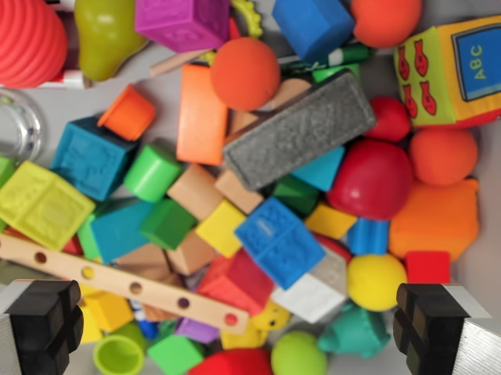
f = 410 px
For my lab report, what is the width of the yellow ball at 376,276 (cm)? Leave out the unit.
5.5

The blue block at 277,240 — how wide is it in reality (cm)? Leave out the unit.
5.1

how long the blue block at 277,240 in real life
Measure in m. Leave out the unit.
0.073

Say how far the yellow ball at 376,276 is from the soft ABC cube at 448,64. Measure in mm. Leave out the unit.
205

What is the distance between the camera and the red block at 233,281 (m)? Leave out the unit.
0.373

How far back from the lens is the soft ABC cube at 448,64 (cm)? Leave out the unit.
30.5

